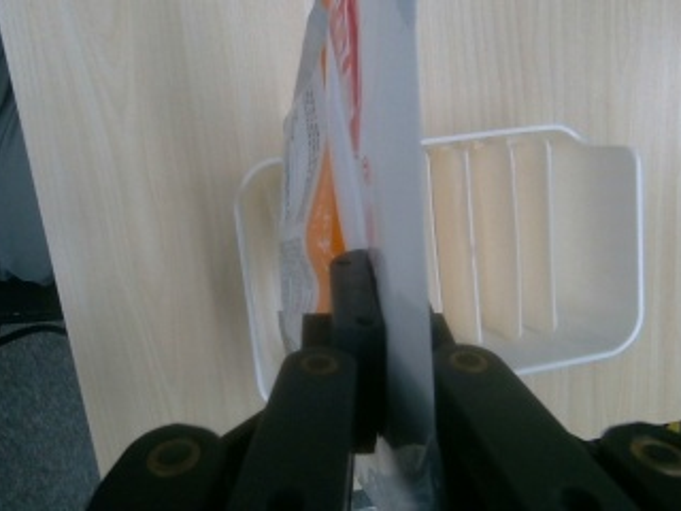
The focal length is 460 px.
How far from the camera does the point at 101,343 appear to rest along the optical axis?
0.319 metres

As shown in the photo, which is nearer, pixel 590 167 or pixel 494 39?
pixel 590 167

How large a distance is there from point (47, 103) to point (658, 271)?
1.590 ft

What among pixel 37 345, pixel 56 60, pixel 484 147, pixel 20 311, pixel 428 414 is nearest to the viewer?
pixel 428 414

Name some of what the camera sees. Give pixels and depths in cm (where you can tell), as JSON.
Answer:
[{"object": "pouch", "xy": [343, 150]}, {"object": "rack", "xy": [545, 241], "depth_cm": 33.3}]

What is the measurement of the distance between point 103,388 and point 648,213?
0.448 m

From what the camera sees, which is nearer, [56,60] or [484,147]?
[56,60]

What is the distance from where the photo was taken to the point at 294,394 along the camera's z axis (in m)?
0.066

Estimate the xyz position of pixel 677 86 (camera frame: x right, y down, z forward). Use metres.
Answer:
(0.268, -0.135, 0.375)

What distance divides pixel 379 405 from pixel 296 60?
11.17 inches

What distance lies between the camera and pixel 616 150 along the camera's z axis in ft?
0.923

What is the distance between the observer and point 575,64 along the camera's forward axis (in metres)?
0.355

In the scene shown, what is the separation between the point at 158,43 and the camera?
0.976 feet

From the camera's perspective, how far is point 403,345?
3.03 inches

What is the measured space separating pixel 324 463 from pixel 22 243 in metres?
0.406

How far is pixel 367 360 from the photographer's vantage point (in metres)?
0.083

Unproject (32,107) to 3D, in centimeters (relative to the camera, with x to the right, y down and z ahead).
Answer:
(-19.9, -9.5, 28.9)

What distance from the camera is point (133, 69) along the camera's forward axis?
0.297 metres
